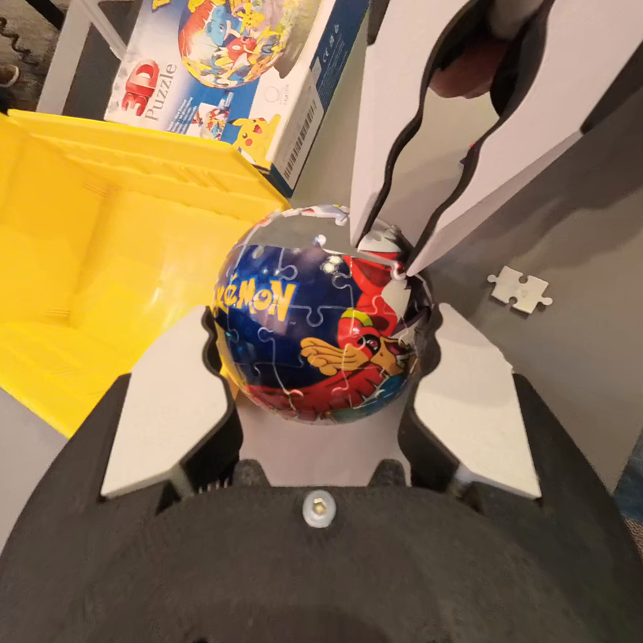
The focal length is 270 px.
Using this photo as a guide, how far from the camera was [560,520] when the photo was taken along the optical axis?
51mm

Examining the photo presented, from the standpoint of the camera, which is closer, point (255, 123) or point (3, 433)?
point (255, 123)

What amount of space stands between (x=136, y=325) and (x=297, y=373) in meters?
0.279

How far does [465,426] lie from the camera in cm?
6.7

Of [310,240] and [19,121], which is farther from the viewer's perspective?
[19,121]

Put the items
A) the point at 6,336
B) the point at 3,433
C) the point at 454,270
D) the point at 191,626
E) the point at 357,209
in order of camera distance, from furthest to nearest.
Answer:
the point at 3,433 → the point at 6,336 → the point at 454,270 → the point at 357,209 → the point at 191,626

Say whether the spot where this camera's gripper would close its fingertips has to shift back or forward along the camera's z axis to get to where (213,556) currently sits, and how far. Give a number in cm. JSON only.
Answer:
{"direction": "back", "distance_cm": 9.9}

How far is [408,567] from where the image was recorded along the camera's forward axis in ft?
0.138

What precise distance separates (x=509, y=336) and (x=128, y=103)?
388 millimetres

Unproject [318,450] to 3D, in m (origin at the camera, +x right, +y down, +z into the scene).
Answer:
(-0.002, 0.114, 0.237)

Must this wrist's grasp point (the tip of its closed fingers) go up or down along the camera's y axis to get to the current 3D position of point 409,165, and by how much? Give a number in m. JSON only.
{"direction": "up", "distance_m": 0.122}

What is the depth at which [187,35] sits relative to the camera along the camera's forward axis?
0.239m

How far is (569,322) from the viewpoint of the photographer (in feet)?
0.615

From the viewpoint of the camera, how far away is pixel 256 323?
0.113m

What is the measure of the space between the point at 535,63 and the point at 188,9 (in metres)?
0.315

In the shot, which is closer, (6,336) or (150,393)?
(150,393)

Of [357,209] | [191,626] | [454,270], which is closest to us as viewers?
[191,626]

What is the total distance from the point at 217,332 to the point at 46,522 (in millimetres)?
87

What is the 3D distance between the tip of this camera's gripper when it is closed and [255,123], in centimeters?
17.7

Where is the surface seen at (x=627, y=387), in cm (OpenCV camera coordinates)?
(19.9, 4.3, 17.5)

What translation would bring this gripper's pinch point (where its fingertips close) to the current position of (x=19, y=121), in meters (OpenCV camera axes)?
(-0.265, -0.165, 0.094)

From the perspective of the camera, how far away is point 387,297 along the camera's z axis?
112 millimetres

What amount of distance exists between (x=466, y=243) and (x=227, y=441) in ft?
0.713

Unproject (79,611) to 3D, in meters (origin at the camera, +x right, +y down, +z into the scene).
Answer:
(-0.034, 0.041, 0.038)

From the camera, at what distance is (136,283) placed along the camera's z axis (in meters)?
0.310

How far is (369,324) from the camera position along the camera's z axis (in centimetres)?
10.9

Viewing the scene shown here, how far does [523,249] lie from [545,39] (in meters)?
0.153
